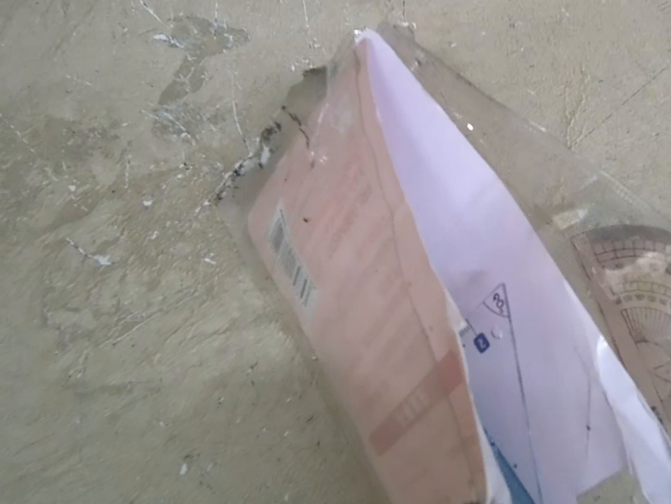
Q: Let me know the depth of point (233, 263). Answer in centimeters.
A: 19.3
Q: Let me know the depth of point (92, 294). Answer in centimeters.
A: 20.1
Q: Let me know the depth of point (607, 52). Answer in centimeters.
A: 19.5
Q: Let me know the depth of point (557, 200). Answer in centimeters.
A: 17.6
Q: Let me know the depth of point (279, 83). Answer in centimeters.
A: 22.0
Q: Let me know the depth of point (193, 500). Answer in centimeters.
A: 16.8
